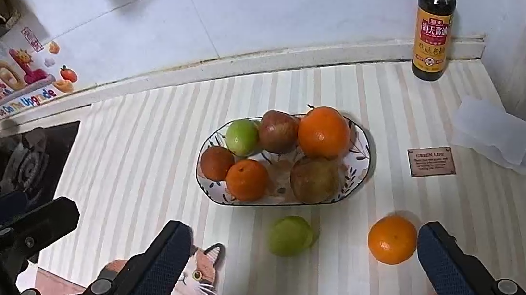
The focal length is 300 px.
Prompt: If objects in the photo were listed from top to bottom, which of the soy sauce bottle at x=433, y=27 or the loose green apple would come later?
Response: the loose green apple

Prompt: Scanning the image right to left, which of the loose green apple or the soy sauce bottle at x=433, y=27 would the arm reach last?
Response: the loose green apple

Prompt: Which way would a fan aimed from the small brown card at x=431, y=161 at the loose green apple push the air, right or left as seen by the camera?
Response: left

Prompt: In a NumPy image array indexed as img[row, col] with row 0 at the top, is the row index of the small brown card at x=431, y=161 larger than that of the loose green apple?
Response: no

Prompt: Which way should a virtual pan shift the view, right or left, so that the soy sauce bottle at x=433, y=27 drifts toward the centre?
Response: right

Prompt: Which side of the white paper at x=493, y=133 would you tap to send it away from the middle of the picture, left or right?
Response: left

